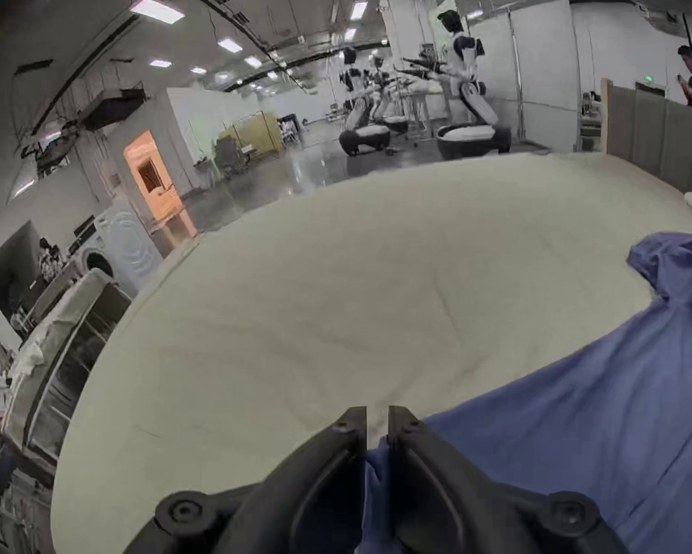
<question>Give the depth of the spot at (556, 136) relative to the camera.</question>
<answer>1.877 meters</answer>
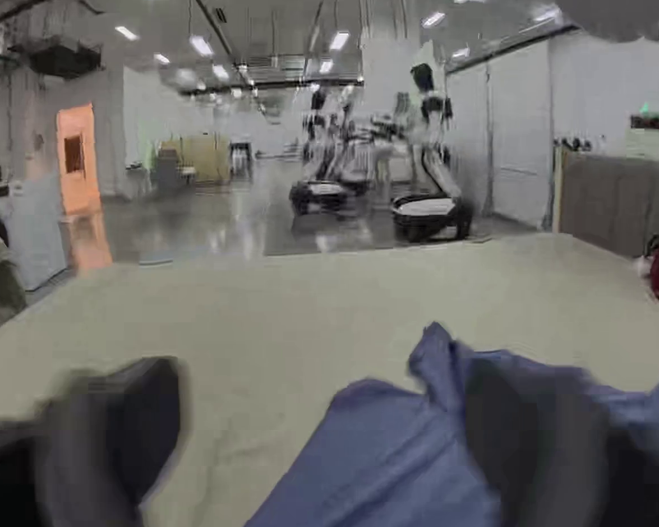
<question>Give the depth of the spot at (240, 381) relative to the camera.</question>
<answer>0.523 meters</answer>
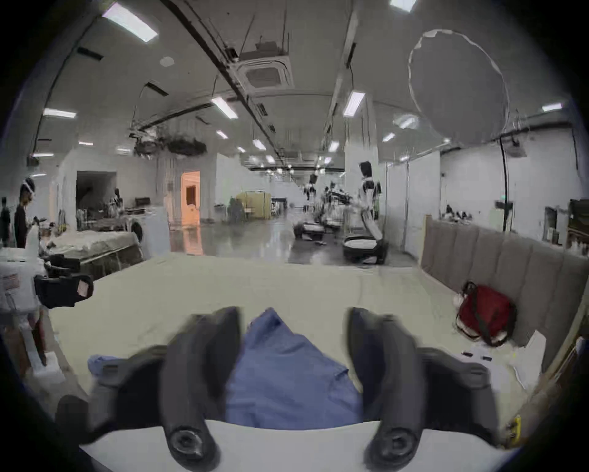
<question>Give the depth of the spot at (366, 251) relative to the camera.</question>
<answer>2.419 meters</answer>
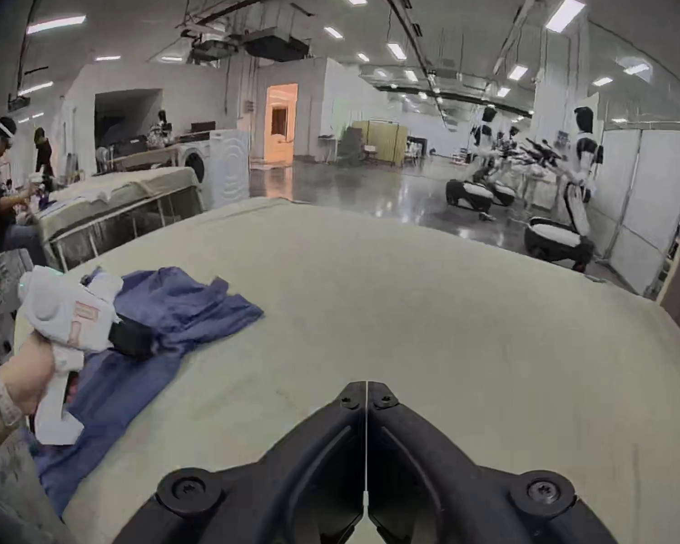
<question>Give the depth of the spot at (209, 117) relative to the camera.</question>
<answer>5.961 meters</answer>
